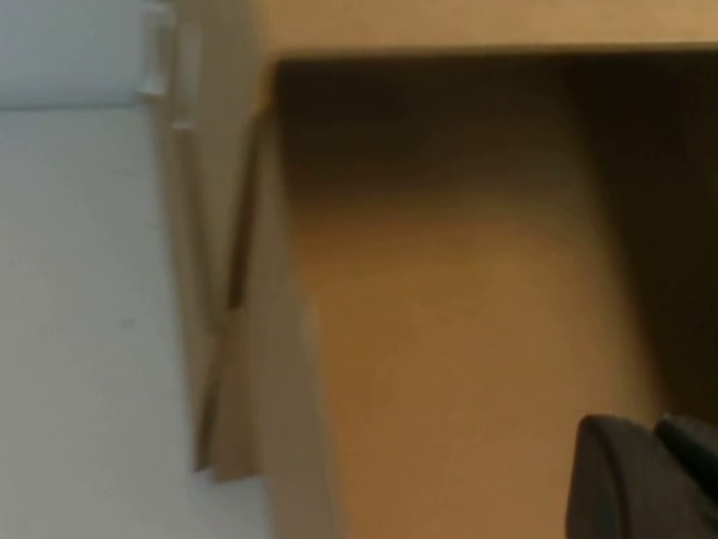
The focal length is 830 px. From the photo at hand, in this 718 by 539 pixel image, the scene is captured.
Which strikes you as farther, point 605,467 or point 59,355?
point 59,355

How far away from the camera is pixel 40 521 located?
1.278ft

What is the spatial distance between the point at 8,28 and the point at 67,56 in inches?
1.48

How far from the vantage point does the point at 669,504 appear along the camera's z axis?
8.9 centimetres

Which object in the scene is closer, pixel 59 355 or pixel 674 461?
pixel 674 461

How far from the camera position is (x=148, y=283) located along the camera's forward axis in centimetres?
48.0

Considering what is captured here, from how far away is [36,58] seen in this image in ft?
1.683

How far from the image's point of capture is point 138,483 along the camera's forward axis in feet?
1.346

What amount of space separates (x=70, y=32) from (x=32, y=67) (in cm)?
3.6

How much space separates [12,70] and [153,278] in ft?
0.532

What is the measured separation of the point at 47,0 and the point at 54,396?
231 mm

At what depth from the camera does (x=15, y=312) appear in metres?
0.453

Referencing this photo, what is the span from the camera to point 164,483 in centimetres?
41.2

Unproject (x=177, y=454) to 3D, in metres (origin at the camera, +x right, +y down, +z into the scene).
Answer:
(-0.094, 0.096, 0.422)

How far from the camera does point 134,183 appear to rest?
20.81 inches

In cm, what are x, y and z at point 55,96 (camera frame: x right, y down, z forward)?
(-19.7, -11.2, 53.8)
